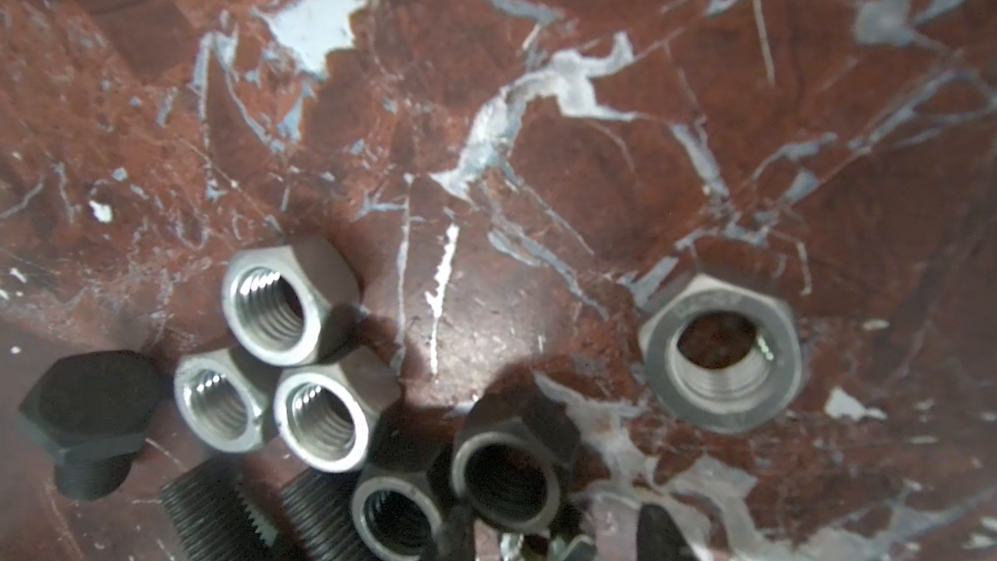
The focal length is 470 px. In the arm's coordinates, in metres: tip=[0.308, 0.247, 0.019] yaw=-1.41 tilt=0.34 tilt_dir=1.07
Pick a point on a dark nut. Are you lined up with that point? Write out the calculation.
Dark nut: pixel (508, 473)
Where the gripper would land: (547, 528)
Error right in the image ≈ -0.009 m
Error up in the image ≈ 0.009 m
Image right, in the arm's axes = (cos(yaw), sin(yaw)) = (cos(-1.41), sin(-1.41)) = (0.160, -0.987)
Image up, in the arm's axes = (-sin(yaw), cos(yaw)) = (0.987, 0.160)
Move = error right × image right + error up × image up = -0.009 × (0.160, -0.987) + 0.009 × (0.987, 0.160) = (0.007, 0.010) m
Target = tip + move = (0.308, 0.247) + (0.007, 0.010) = (0.315, 0.257) m
Length of the move = √(0.007² + 0.010²) = 0.012 m
Lined up (within 0.02 m)? 0.012 < 0.02, so yes
